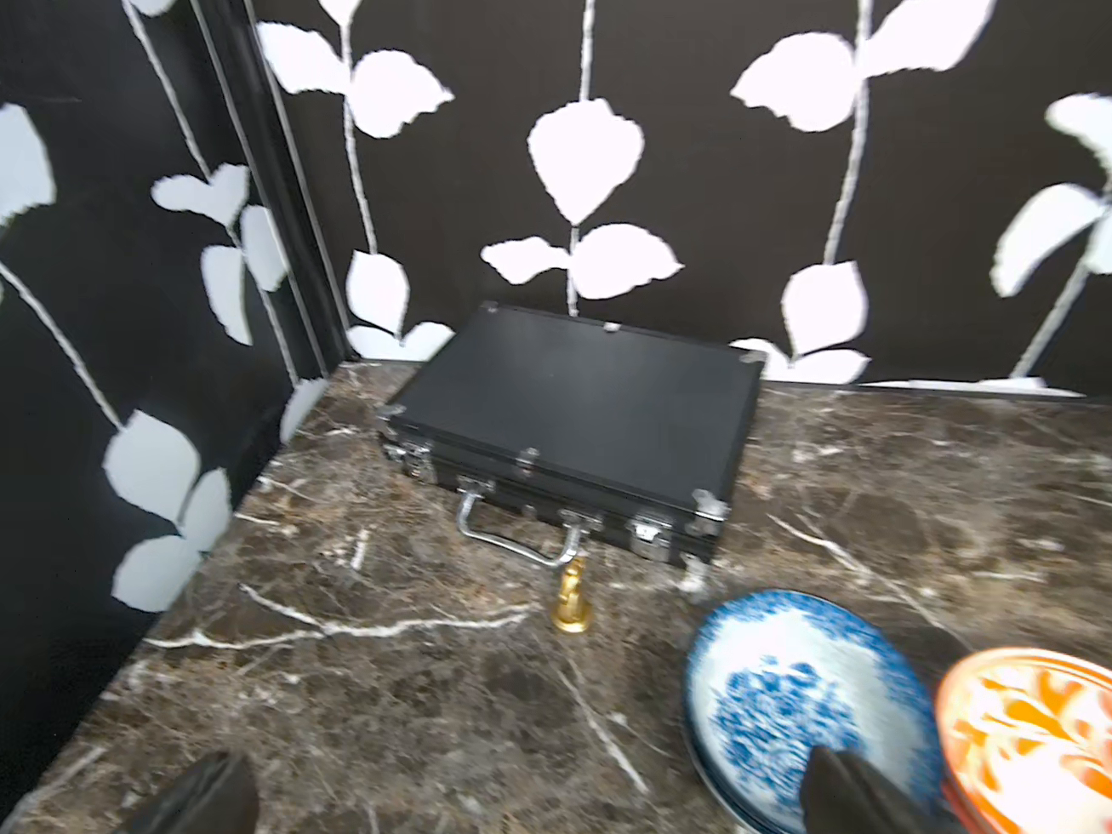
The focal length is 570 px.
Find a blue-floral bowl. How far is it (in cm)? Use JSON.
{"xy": [799, 710], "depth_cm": 32.2}
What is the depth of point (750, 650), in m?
0.330
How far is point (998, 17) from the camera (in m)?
0.411
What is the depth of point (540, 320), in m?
0.582
